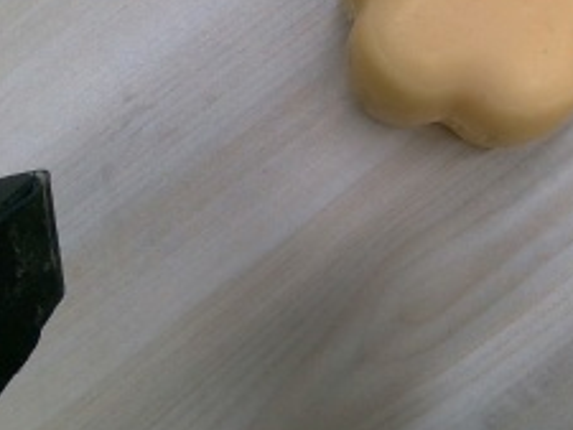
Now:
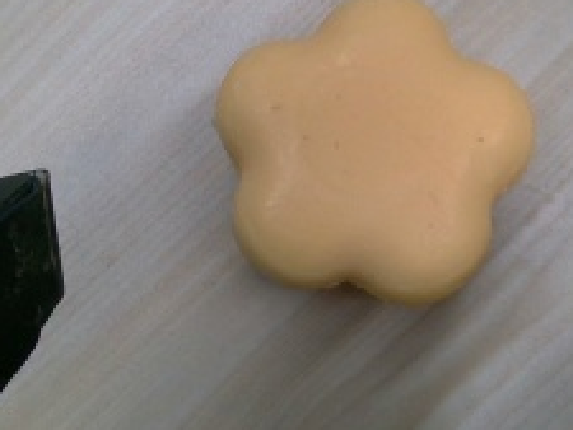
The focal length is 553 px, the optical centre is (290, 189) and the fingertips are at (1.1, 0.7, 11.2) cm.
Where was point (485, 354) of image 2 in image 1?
[557, 217]
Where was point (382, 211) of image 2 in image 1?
[501, 34]
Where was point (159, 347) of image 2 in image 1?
[252, 182]
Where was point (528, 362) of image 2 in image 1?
out of view
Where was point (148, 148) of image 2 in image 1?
[256, 0]
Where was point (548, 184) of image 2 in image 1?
out of view
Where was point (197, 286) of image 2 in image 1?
[292, 129]
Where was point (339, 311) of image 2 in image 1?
[429, 160]
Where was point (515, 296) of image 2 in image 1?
out of view
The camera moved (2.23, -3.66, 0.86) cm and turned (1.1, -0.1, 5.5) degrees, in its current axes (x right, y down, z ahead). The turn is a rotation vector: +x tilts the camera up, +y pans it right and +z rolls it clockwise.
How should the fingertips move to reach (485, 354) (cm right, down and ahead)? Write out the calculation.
In image 1: (557, 217)
Lens distortion: small
Corrected for the turn = (557, 217) rotated by (-1.1, 0.1, -5.5) degrees = (560, 202)
Shift in y = 202 - 354 = -152 px
Pixels from centre = 202 - 189 = 13 px
Depth = (focal length * move down - pixels from centre * move ahead) / shift = (553 * (-3.66) - 13 * 0.86) / (-152) = (-2023.98 - 11.18) / (-152) = -2035.16 / (-152) = 13.4 cm
Right of the camera = (x - centre x) * depth / focal length = (485 - 290) * 13.4 / 553 = 4.7 cm
Down from the camera = (y - centre y) * depth / focal length = (354 - 189) * 13.4 / 553 = 4.0 cm
Offset = (right, down, depth) - fingertips = (4.7, 4.0, 13.4) - (1.1, 0.7, 11.2) = (3.6, 3.3, 2.2) cm
Is that point where the fingertips would close? no
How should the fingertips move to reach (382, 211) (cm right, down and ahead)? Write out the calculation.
In image 1: (501, 34)
Lens distortion: small
Corrected for the turn = (501, 34) rotated by (-1.1, 0.1, -5.5) degrees = (486, 26)
Shift in y = 26 - 211 = -185 px
Pixels from centre = 26 - 189 = -163 px
Depth = (focal length * move down - pixels from centre * move ahead) / shift = (553 * (-3.66) - (-163) * 0.86) / (-185) = (-2023.98 - (-140.18)) / (-185) = -1883.8 / (-185) = 10.2 cm
Right of the camera = (x - centre x) * depth / focal length = (382 - 290) * 10.2 / 553 = 1.7 cm
Down from the camera = (y - centre y) * depth / focal length = (211 - 189) * 10.2 / 553 = 0.4 cm
Offset = (right, down, depth) - fingertips = (1.7, 0.4, 10.2) - (1.1, 0.7, 11.2) = (0.6, -0.3, -1.0) cm
Is that point where the fingertips would close? yes
